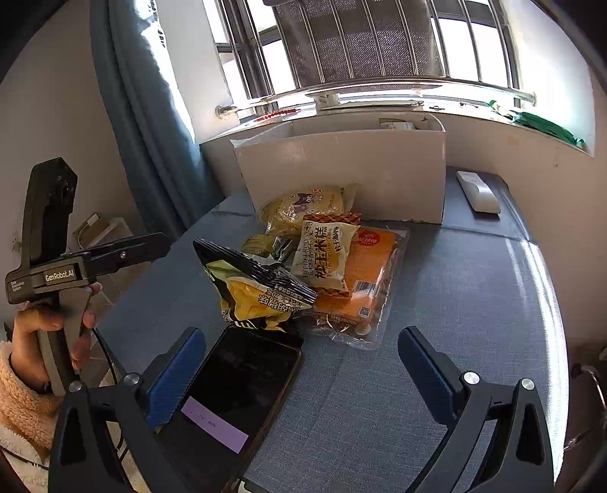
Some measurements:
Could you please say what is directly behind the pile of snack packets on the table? A large white box
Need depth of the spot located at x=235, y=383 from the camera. around 155 mm
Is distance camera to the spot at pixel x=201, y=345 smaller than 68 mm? no
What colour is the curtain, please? Blue
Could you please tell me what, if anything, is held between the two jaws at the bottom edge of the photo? Nothing; they are open
